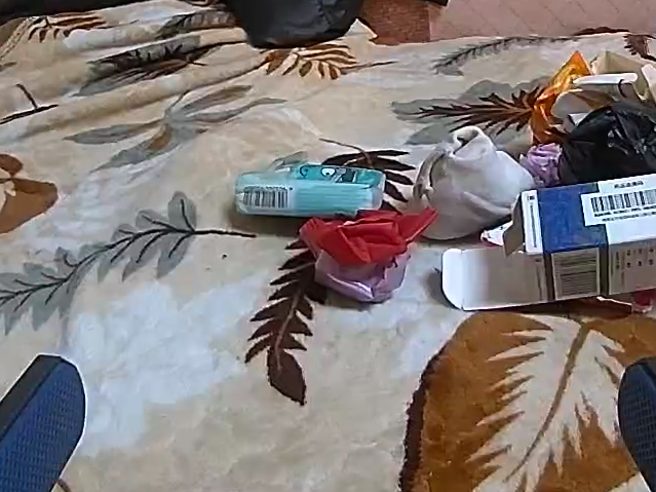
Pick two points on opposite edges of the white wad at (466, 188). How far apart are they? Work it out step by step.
Actual size: about 6.3 cm
Edges: (426, 238), (500, 148)
Apparent size = sqrt((500 - 426)^2 + (238 - 148)^2) = 117 px
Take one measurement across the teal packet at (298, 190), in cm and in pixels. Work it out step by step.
Actual size: about 8.0 cm
Edges: (234, 188), (383, 193)
Apparent size = sqrt((383 - 234)^2 + (193 - 188)^2) = 149 px
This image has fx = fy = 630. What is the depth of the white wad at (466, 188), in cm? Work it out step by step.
Depth = focal length * actual size / apparent size = 630 * 6.3 / 117 = 33.9 cm
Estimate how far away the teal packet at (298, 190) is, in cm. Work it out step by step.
Depth = focal length * actual size / apparent size = 630 * 8.0 / 149 = 33.8 cm
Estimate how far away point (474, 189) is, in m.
0.319
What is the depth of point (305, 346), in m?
0.269
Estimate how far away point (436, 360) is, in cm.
25.8
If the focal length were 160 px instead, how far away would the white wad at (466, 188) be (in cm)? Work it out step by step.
Depth = focal length * actual size / apparent size = 160 * 6.3 / 117 = 8.6 cm
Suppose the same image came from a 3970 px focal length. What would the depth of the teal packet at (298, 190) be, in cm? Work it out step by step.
Depth = focal length * actual size / apparent size = 3970 * 8.0 / 149 = 213.2 cm
